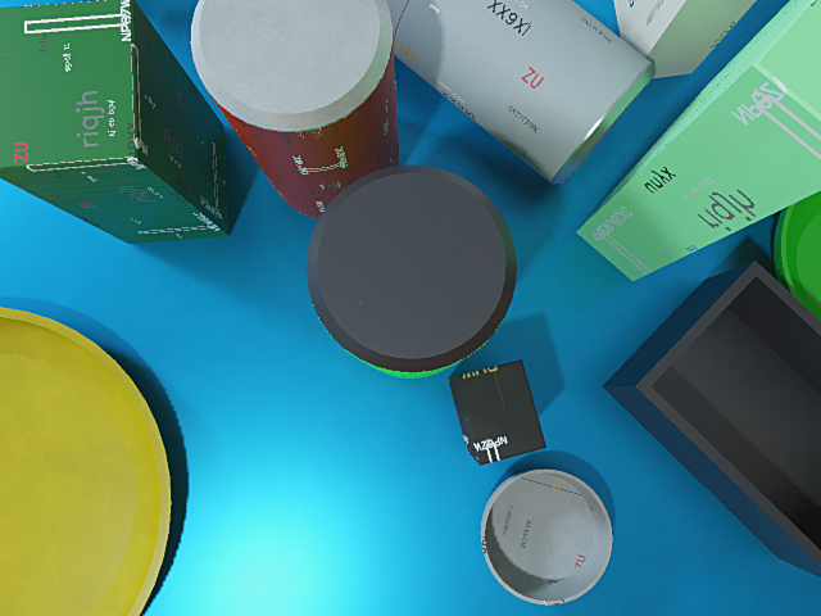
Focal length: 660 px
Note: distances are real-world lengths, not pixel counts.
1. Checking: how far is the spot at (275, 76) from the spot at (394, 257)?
70 millimetres
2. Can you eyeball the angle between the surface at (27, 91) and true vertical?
90°
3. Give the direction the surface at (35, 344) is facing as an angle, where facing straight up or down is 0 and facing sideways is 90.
26°
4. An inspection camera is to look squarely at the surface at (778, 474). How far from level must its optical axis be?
90°
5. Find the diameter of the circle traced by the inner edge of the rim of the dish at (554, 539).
55 millimetres
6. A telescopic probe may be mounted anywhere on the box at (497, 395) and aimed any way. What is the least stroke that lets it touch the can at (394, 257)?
4 millimetres
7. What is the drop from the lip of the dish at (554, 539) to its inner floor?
16 millimetres
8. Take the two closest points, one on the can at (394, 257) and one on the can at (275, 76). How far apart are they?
20 millimetres
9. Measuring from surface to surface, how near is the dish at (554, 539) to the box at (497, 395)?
14 millimetres
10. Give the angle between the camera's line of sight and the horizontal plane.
83°
